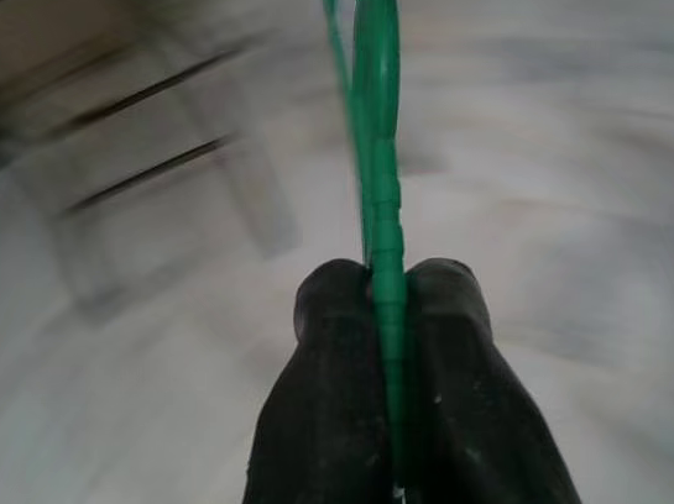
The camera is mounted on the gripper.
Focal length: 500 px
depth to the point at column 111, row 486: 84 cm.
the point at column 497, row 211 depth estimate: 81 cm.
range to the point at column 494, row 247: 79 cm.
the point at column 497, row 211 to the point at column 494, row 247 dist: 6 cm.
distant one of the point at column 621, row 297, the point at column 58, row 491: The point at column 58, row 491.
the point at column 145, row 337 z-depth: 95 cm.
Distance (the point at column 544, row 257, the point at column 58, row 491): 93 cm.
measured depth of the point at column 544, row 257: 77 cm.
